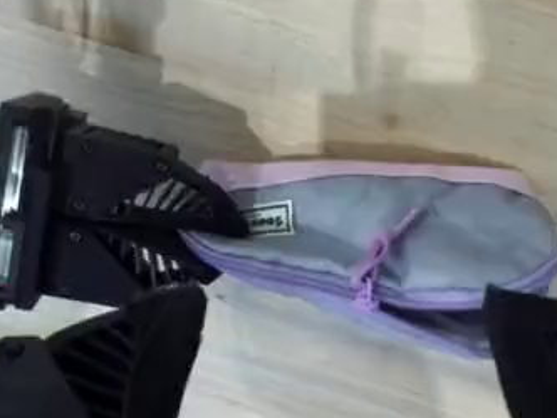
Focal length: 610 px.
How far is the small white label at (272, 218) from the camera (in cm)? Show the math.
Physical span ≈ 2.7 cm
Opposite edges: (248, 220), (293, 217)
Apparent span = sqrt((293 - 248)^2 + (220 - 217)^2) = 45 px
Distance = focal length * physical span / apparent span = 610 * 2.7 / 45 = 36.6 cm
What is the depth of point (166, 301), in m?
0.17
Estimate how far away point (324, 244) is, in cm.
33.9
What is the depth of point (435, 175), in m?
0.36
